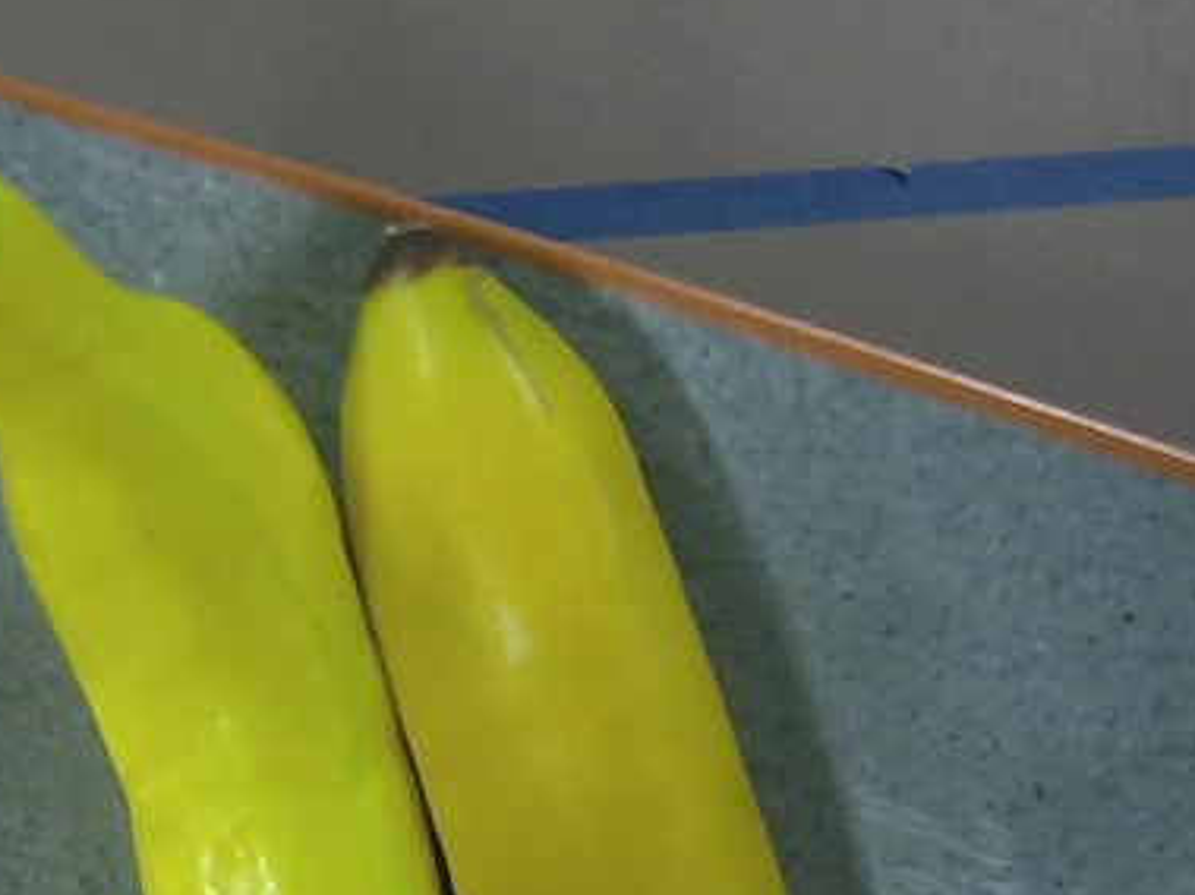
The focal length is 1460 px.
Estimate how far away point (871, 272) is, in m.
0.26
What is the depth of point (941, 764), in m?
0.19
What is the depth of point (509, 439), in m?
0.17
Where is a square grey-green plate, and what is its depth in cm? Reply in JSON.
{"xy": [1083, 691], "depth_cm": 19.6}
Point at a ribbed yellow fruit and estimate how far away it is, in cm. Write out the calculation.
Position in the image: (613, 865)
Opposite edges: (439, 833), (738, 756)
Span in pixels = √((738 − 439)² + (833 − 756)²) = 309 px
Physical span ≈ 3.6 cm
Depth = focal length × physical span ÷ span in pixels = 1460 × 3.6 ÷ 309 = 17.0 cm
